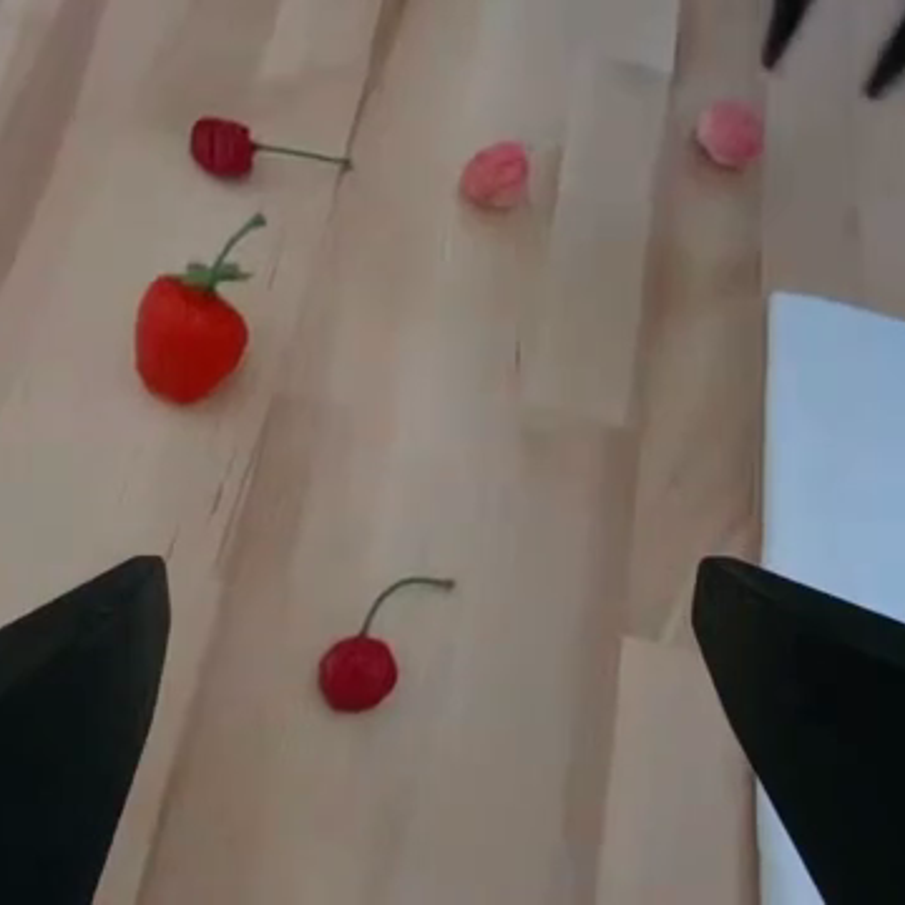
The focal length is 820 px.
In a mirrored copy of this image, which would be further left, the small red cherry at pixel <358, 662> or the strawberry at pixel <189, 323>?
the small red cherry
Should I advise someone starting from the strawberry at pixel <189, 323> to search to the right in the image for the small red cherry at pixel <358, 662>?
yes
